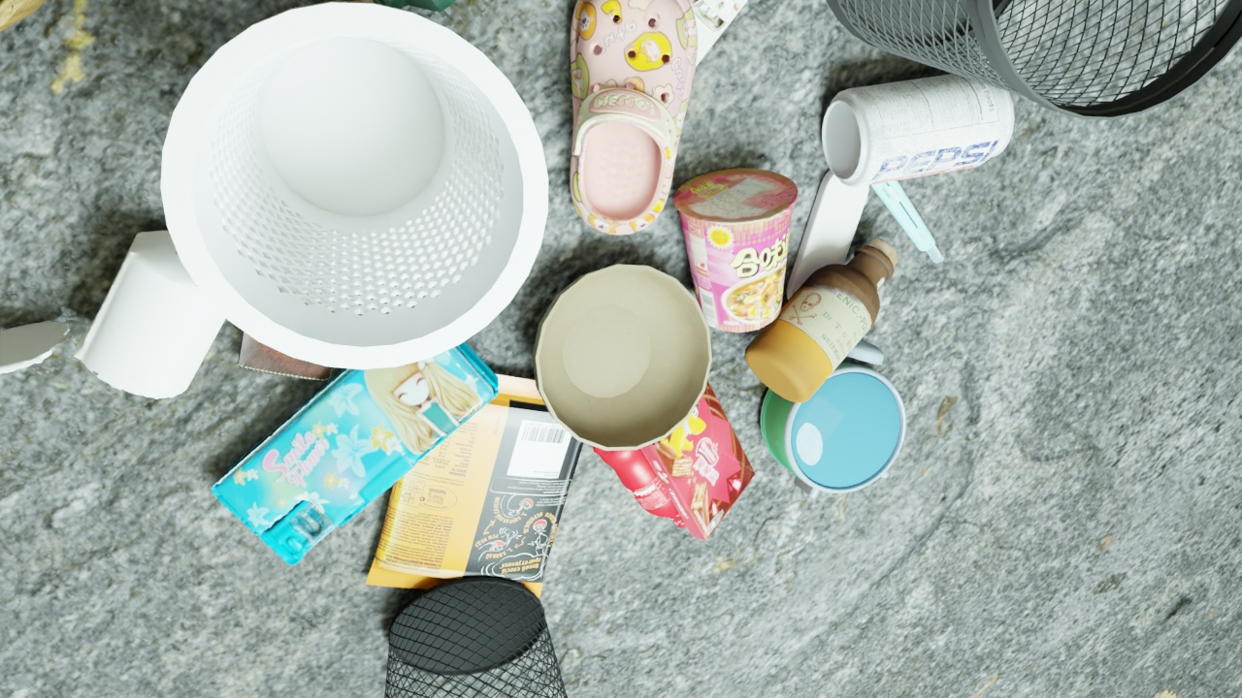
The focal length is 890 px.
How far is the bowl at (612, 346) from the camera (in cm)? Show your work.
Edges: (620, 264), (620, 450)
Real size ≈ 15.4 cm
Size in pixels = 450 - 264 = 186 px
Distance = focal length · real size / size in pixels = 890 · 15.4 / 186 = 73.7 cm
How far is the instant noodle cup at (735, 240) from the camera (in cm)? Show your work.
Edges: (735, 168), (735, 332)
Real size ≈ 13.4 cm
Size in pixels = 332 - 168 = 164 px
Distance = focal length · real size / size in pixels = 890 · 13.4 / 164 = 72.7 cm
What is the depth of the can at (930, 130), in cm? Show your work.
Edges: (821, 142), (1014, 112)
Real size ≈ 16.0 cm
Size in pixels = √((1014 - 821)² + (142 - 112)²) = 195 px
Distance = focal length · real size / size in pixels = 890 · 16.0 / 195 = 73.0 cm
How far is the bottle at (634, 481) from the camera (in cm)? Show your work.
Edges: (593, 448), (682, 525)
Real size ≈ 10.8 cm
Size in pixels = √((682 - 593)² + (525 - 448)²) = 118 px
Distance = focal length · real size / size in pixels = 890 · 10.8 / 118 = 81.5 cm
